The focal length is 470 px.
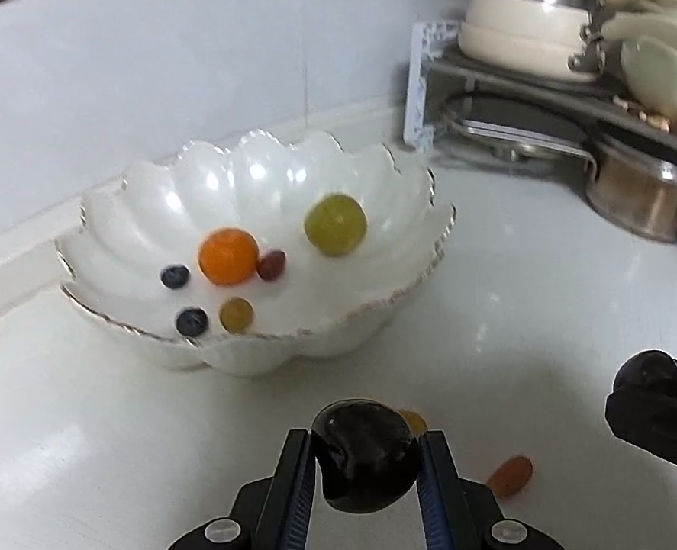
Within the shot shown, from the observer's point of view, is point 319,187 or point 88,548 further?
point 319,187

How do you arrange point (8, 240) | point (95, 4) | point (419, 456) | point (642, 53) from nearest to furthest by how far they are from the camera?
point (419, 456) < point (95, 4) < point (8, 240) < point (642, 53)

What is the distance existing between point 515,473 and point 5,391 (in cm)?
34.2

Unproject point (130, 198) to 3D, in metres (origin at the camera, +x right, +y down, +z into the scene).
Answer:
(-0.179, -0.069, 0.374)

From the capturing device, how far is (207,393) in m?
0.278

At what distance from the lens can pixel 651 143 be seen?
397 millimetres

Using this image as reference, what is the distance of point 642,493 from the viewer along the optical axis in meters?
0.208

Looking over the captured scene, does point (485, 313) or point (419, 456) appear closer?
point (419, 456)

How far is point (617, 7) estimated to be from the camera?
1.220 feet

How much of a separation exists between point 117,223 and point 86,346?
0.106 metres

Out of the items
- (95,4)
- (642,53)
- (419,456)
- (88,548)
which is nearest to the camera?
(419,456)

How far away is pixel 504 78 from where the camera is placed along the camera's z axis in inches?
17.36

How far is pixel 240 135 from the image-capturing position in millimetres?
472

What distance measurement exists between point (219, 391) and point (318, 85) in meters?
0.374

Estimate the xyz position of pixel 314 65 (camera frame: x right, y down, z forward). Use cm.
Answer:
(-2.9, -23.7, 49.1)

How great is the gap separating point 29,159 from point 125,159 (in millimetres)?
94

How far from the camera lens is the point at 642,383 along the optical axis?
0.129m

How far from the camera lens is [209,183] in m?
0.420

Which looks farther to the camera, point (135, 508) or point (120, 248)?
point (120, 248)

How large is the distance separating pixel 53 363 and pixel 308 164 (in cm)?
28.1

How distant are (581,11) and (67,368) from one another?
1.892 feet

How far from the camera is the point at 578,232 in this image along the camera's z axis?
44.2cm

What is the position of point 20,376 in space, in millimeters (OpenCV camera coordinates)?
(-237, 68, 284)
